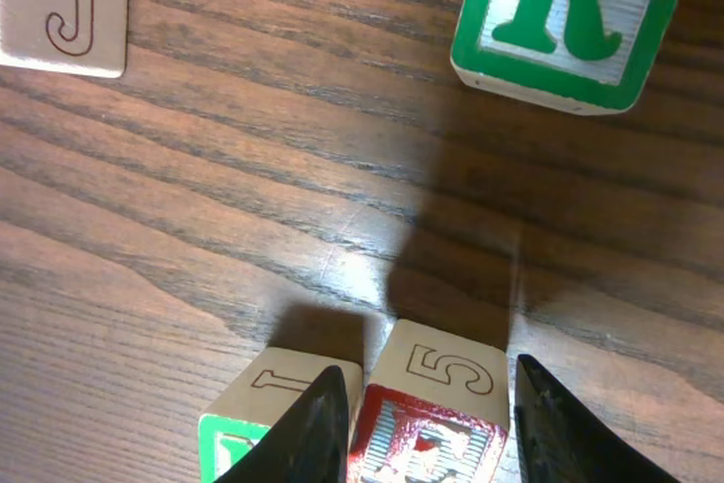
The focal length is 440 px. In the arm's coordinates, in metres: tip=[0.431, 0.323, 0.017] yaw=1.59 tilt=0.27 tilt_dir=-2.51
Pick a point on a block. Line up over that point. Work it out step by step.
Block: pixel (559, 54)
Going straight down, the gripper lands at: (418, 399)
Offset right in the picture ~ 0.024 m
Offset up in the picture ~ 0.068 m
Picture right, in the arm's axes = (cos(yaw), sin(yaw)) = (cos(1.59), sin(1.59)) = (-0.019, 1.000)
Picture up, in the arm's axes = (-sin(yaw), cos(yaw)) = (-1.000, -0.019)
Move = offset right * picture right + offset up * picture up = 0.024 * (-0.019, 1.000) + 0.068 * (-1.000, -0.019) = (-0.068, 0.023) m
New position = tip + move = (0.431, 0.323) + (-0.068, 0.023) = (0.363, 0.346) m
Distance to move = sqrt((-0.068)**2 + 0.023**2) = 0.072 m
Lined up before moving (within 0.02 m)? 0.072 >= 0.02, so no
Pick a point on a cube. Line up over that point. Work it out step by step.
Cube: pixel (237, 420)
Going straight down, the gripper lands at: (418, 399)
Offset right in the picture ~ -0.038 m
Offset up in the picture ~ -0.004 m
Picture right, in the arm's axes = (cos(yaw), sin(yaw)) = (cos(1.59), sin(1.59)) = (-0.019, 1.000)
Picture up, in the arm's axes = (-sin(yaw), cos(yaw)) = (-1.000, -0.019)
Move = offset right * picture right + offset up * picture up = -0.038 * (-0.019, 1.000) + (-0.004) * (-1.000, -0.019) = (0.005, -0.038) m
New position = tip + move = (0.431, 0.323) + (0.005, -0.038) = (0.436, 0.285) m
Distance to move = sqrt(0.005**2 + (-0.038)**2) = 0.038 m
Lined up before moving (within 0.02 m)? 0.038 >= 0.02, so no
